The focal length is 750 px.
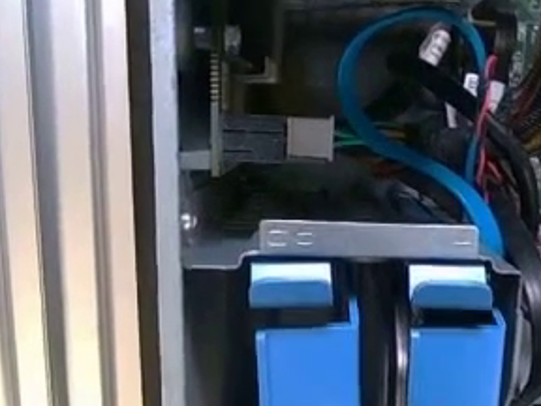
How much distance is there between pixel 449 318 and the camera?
14.9 centimetres

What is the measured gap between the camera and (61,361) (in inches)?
12.42

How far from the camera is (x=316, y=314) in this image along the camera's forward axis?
5.91 inches

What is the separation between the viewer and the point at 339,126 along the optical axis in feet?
0.690

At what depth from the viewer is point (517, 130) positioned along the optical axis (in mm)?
218

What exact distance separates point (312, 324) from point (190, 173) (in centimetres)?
3.8

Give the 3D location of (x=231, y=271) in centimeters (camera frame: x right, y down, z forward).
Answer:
(-0.7, 1.4, 15.2)

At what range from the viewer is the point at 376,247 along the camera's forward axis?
0.147 meters

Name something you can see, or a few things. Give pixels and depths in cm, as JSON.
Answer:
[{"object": "blue-framed disk", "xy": [453, 361], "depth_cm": 14.8}]

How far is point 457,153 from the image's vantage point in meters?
0.201

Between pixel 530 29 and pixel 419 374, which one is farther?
pixel 530 29

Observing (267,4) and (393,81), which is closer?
(267,4)

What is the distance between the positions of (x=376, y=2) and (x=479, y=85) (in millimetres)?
33

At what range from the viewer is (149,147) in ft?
0.444

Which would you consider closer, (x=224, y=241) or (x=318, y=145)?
(x=224, y=241)

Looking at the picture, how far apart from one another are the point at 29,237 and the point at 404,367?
0.657ft

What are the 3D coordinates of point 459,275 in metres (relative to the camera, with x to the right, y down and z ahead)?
(0.038, 0.014, 0.145)
